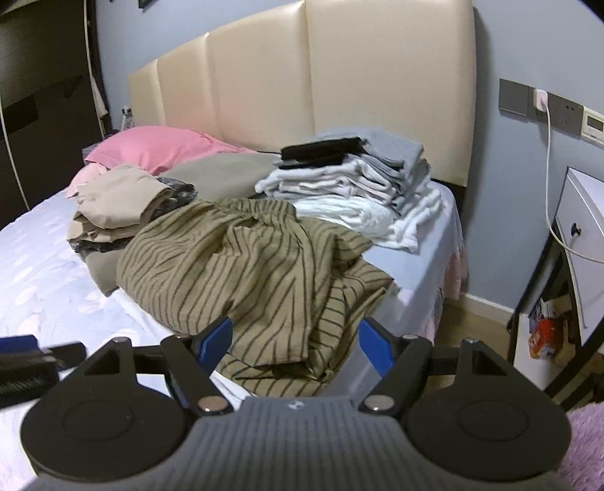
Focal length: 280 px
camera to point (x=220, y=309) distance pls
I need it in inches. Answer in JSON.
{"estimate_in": 8.7}
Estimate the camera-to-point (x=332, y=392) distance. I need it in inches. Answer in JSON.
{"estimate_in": 9.1}
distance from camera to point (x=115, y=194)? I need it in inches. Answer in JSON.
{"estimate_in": 17.1}
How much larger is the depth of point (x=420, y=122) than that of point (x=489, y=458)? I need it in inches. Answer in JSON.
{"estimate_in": 21.9}
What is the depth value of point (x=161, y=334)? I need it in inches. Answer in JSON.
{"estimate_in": 10.4}
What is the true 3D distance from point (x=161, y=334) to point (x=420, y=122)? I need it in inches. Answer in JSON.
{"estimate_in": 27.1}
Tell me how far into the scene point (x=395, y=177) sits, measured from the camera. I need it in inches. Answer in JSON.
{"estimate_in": 15.9}
